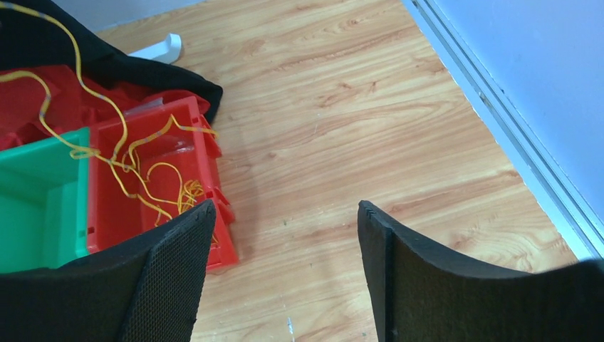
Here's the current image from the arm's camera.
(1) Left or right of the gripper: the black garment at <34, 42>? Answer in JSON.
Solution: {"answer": "left"}
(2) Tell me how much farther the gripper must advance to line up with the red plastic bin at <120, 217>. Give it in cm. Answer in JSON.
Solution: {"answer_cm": 8.6}
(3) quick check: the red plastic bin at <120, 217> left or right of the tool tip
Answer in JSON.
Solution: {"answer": "left"}
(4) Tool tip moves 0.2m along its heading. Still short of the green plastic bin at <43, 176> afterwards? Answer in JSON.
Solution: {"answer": false}
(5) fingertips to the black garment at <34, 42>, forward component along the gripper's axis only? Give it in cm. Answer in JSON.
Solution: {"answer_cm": 11.4}
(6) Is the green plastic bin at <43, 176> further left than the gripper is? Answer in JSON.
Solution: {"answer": true}
